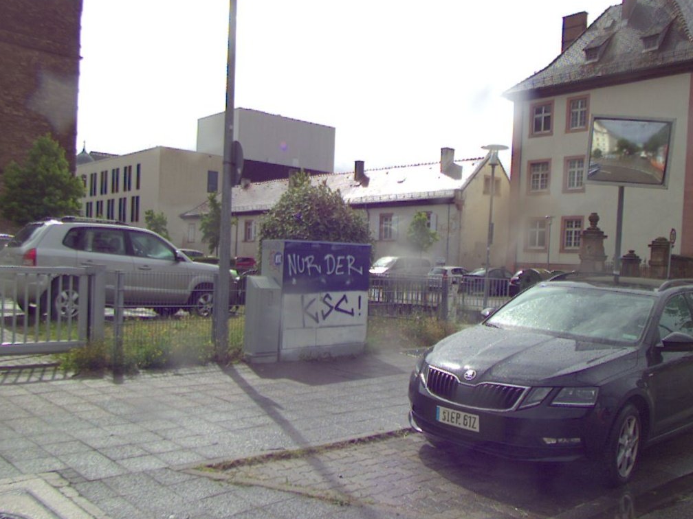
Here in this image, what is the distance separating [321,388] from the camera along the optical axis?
747cm

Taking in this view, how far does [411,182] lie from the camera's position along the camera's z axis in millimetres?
50350

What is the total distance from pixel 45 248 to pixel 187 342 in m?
3.62

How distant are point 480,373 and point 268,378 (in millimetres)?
3441

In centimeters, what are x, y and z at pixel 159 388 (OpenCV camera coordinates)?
(-192, 128, 688)

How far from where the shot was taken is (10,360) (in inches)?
304

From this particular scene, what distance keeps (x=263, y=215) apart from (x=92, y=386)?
782cm

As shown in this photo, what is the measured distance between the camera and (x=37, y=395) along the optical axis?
6.35 m

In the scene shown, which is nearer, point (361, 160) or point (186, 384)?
point (186, 384)

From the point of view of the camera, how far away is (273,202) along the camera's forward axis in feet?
44.8

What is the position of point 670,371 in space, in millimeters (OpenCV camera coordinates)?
(2453, 823, 5299)

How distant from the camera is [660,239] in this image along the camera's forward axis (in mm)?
32057

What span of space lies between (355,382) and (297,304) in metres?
1.79

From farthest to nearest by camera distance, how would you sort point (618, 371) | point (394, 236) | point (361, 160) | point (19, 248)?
point (361, 160) → point (394, 236) → point (19, 248) → point (618, 371)

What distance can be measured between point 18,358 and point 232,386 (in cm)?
279

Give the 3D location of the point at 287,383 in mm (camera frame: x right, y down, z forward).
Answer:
(-676, 1354, 7655)

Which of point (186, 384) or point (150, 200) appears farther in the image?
point (150, 200)

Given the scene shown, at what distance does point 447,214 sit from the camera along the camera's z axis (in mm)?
45980

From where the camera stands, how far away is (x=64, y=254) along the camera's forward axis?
35.6ft

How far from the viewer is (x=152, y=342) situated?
326 inches

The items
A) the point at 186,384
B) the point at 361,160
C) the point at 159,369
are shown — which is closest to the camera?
the point at 186,384

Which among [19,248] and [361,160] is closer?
[19,248]

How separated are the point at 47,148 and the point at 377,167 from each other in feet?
89.0
